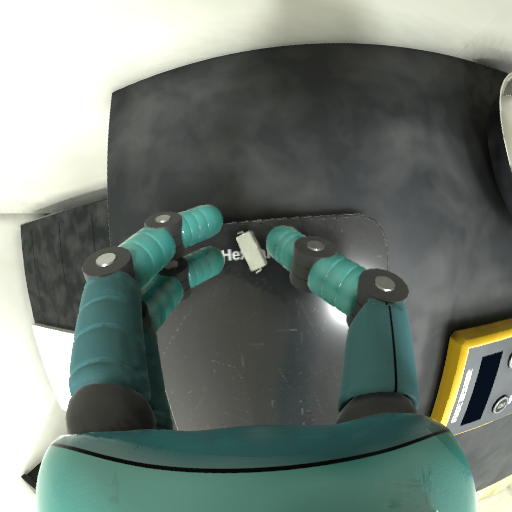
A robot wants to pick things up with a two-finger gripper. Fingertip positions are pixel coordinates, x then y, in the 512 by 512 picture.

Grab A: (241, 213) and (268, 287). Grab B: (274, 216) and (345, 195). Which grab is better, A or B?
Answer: A

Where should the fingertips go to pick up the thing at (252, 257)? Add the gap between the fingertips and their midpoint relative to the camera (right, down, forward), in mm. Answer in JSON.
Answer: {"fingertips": [[230, 262], [277, 239]], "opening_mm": 32, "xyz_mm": [-2, -3, 155]}

